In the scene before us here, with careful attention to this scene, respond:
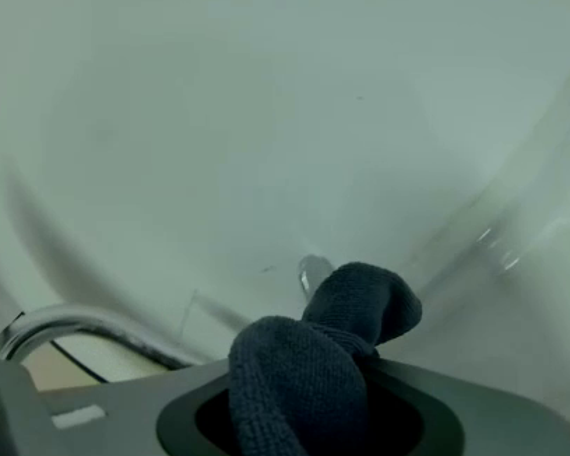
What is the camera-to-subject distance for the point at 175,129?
0.426 ft

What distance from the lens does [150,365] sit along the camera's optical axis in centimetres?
12.8

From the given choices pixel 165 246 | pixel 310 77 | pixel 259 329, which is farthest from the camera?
pixel 165 246

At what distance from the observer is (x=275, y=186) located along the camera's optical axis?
5.17 inches

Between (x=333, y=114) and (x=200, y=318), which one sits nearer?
(x=333, y=114)

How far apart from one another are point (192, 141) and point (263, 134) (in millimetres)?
49

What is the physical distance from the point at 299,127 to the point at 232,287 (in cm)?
13.8

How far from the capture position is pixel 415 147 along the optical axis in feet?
0.332

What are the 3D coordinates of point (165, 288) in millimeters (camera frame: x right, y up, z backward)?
(-128, -62, -208)

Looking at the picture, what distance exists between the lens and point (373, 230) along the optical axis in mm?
128

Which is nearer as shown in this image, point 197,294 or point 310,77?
point 310,77

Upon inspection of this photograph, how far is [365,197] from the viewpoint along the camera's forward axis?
121 mm

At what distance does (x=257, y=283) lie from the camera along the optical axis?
0.563ft

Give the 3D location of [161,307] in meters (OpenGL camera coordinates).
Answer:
(-0.150, -0.090, -0.228)

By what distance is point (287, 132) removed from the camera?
0.380 feet

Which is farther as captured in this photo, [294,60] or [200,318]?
[200,318]

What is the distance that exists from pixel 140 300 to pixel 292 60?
0.290 meters

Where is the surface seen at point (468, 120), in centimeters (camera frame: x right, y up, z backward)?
(10.0, 6.3, -8.6)

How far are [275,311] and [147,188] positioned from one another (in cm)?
14.8

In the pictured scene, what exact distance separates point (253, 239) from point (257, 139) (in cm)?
6.9

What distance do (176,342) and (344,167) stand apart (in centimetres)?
30.7

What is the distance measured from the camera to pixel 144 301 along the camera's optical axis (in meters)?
0.233

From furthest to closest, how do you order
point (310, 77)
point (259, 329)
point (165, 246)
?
point (165, 246), point (310, 77), point (259, 329)
